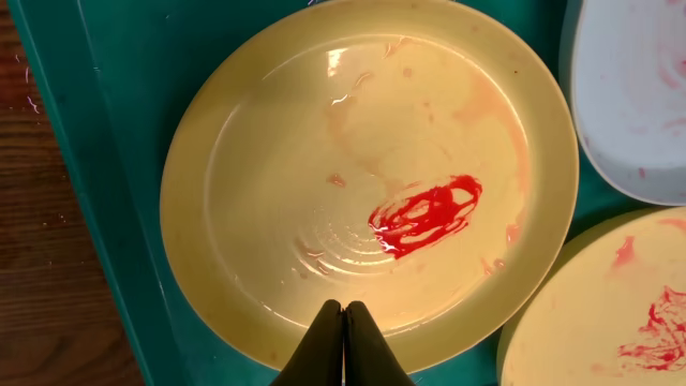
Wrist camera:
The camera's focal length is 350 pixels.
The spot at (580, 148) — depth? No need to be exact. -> 0.17 metres
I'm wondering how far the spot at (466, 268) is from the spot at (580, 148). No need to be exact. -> 0.08 metres
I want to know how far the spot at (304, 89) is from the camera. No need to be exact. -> 0.15 metres
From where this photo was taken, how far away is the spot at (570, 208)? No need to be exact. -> 0.17 metres
